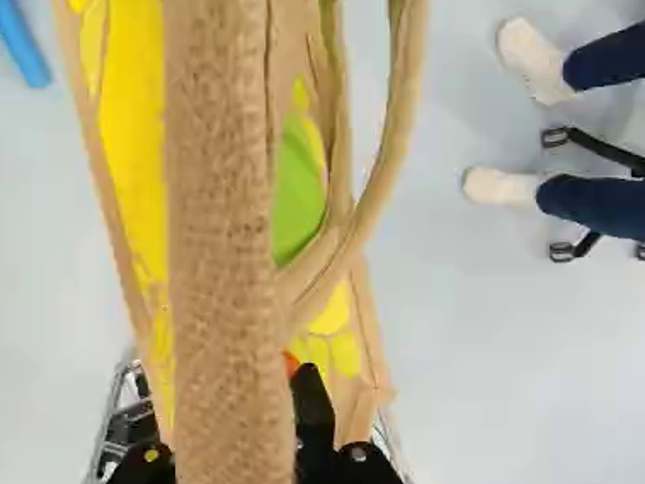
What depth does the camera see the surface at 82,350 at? The surface at 82,350 sits about 1.02 metres away.
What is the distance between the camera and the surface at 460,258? 1.41 metres or so.
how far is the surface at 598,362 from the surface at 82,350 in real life Estimated: 1.87 metres.
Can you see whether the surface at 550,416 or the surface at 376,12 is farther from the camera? It would be the surface at 550,416.
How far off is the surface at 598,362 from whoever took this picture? 1.72 metres, roughly.
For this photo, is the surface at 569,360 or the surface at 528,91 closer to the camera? I'd say the surface at 528,91.
